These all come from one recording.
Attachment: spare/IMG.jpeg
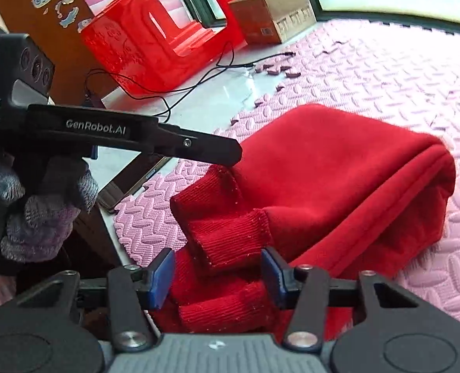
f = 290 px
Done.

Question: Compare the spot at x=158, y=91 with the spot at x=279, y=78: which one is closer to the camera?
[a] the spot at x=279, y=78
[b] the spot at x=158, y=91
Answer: [a] the spot at x=279, y=78

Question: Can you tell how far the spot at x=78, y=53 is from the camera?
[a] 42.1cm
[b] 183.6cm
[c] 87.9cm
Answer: [c] 87.9cm

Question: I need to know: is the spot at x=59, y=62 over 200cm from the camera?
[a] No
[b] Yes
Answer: [a] No

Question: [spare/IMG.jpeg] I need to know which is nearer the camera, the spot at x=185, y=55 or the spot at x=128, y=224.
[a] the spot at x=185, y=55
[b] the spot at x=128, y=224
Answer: [b] the spot at x=128, y=224

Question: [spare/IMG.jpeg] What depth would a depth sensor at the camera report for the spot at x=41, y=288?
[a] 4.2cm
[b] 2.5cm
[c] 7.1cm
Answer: [c] 7.1cm

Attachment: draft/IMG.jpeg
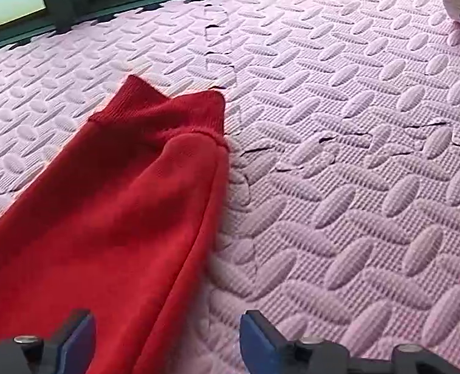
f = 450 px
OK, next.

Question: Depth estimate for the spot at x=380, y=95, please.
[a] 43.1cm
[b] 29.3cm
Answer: [b] 29.3cm

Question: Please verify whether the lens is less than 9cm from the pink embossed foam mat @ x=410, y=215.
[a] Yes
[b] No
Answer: [b] No

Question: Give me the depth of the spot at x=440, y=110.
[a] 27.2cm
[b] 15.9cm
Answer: [a] 27.2cm

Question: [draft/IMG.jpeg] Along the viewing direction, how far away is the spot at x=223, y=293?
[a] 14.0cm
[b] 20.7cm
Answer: [b] 20.7cm

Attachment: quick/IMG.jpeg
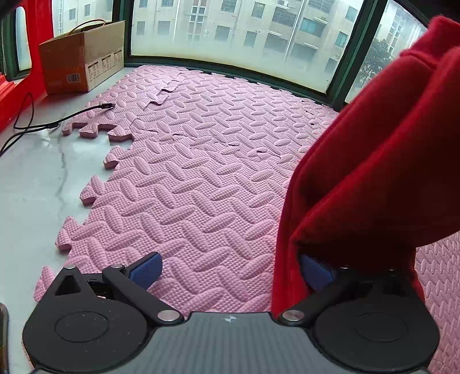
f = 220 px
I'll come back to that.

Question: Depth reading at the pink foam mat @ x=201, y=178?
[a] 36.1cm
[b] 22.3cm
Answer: [b] 22.3cm

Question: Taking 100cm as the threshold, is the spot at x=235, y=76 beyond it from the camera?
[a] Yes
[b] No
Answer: [b] No

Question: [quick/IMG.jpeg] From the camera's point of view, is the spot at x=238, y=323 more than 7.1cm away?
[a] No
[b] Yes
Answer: [a] No

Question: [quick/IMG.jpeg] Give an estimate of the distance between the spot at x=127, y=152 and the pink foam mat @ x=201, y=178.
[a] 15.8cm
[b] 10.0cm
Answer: [b] 10.0cm

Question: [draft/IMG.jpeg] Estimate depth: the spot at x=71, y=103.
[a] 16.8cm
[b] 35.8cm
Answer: [b] 35.8cm

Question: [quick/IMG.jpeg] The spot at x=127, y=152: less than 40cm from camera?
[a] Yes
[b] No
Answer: [a] Yes

